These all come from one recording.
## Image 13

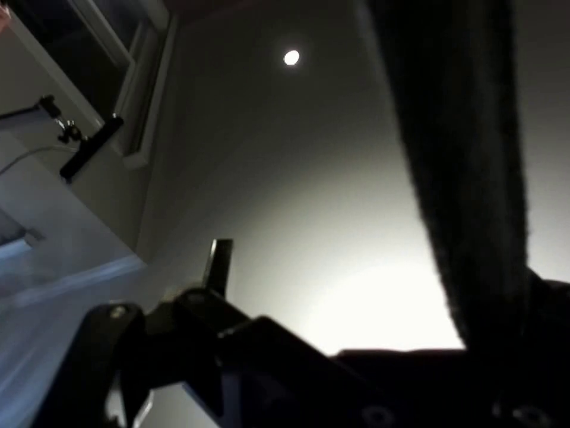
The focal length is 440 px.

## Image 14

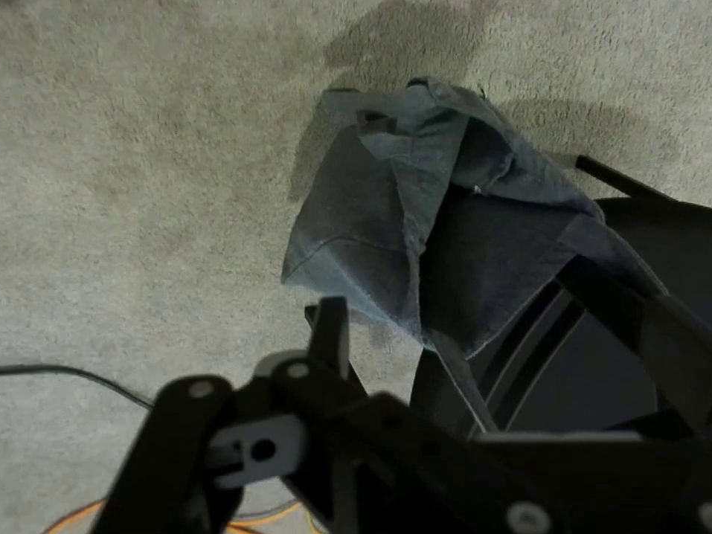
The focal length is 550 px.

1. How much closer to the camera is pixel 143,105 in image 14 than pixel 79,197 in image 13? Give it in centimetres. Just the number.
120
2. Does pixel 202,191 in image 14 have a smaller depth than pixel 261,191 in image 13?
Yes.
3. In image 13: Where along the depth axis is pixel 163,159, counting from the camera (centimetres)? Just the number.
291
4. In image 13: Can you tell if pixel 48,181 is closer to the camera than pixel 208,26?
Yes.
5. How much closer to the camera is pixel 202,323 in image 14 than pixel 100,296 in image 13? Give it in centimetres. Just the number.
128
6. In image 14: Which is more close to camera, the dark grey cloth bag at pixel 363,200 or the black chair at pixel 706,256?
dark grey cloth bag
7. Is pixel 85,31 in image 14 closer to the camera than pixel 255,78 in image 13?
Yes.
